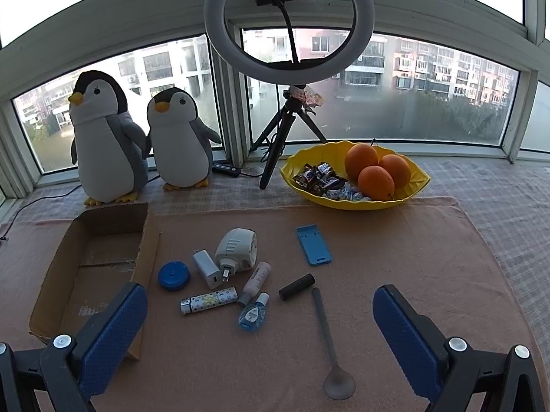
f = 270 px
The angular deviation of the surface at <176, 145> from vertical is 10°.
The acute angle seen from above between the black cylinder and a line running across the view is 31°.
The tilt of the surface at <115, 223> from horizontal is 81°.
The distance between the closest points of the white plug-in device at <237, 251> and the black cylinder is 2 inches.
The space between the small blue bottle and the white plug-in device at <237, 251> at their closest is 2 inches.
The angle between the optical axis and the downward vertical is 50°.
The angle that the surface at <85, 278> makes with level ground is 2°.
